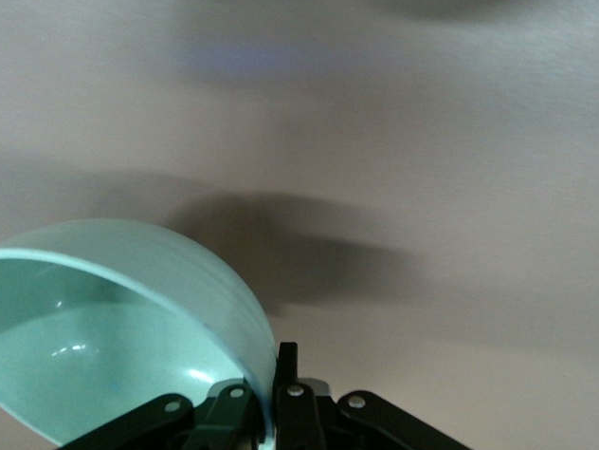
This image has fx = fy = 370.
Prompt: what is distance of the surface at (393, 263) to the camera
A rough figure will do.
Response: 17 cm

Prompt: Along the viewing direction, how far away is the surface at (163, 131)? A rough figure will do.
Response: 16 cm

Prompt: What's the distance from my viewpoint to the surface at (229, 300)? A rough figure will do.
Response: 11 cm

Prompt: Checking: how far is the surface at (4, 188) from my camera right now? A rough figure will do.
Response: 20 cm

